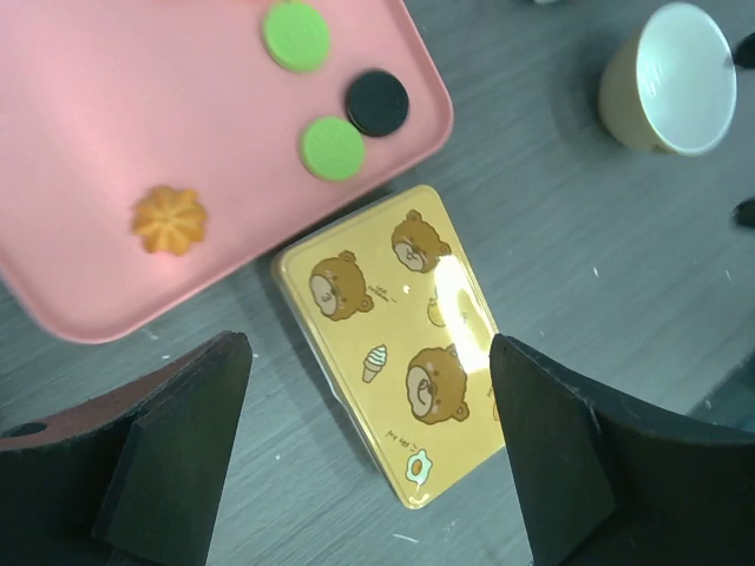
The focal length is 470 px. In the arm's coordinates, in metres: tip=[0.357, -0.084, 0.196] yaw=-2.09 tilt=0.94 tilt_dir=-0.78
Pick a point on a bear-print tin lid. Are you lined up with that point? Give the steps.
Bear-print tin lid: pixel (383, 294)
Where the gripper would land if lowered vertically: (293, 319)
Error right in the picture ≈ 0.055 m
Error up in the picture ≈ 0.015 m
Picture right, in the arm's axes = (cos(yaw), sin(yaw)) = (cos(-2.09), sin(-2.09)) = (-0.496, -0.868)
Picture up, in the arm's axes = (-sin(yaw), cos(yaw)) = (0.868, -0.496)
Move = error right × picture right + error up × picture up = 0.055 × (-0.496, -0.868) + 0.015 × (0.868, -0.496) = (-0.014, -0.055) m
Goal = tip + move = (0.357, -0.084) + (-0.014, -0.055) = (0.343, -0.139) m
Length of the move = √((-0.014)² + (-0.055)²) = 0.057 m
Lined up (within 0.02 m)? 0.057 ≥ 0.02, so no
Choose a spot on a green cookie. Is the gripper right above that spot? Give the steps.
Green cookie: pixel (295, 30)
Where the gripper would land if lowered vertically: (293, 319)
Error right in the picture ≈ 0.005 m
Error up in the picture ≈ 0.192 m
Picture right, in the arm's axes = (cos(yaw), sin(yaw)) = (cos(-2.09), sin(-2.09)) = (-0.496, -0.868)
Picture up, in the arm's axes = (-sin(yaw), cos(yaw)) = (0.868, -0.496)
Move = error right × picture right + error up × picture up = 0.005 × (-0.496, -0.868) + 0.192 × (0.868, -0.496) = (0.164, -0.100) m
Goal = tip + move = (0.357, -0.084) + (0.164, -0.100) = (0.521, -0.184) m
Length of the move = √(0.164² + (-0.100)²) = 0.192 m
Lined up (within 0.02 m)? 0.192 ≥ 0.02, so no
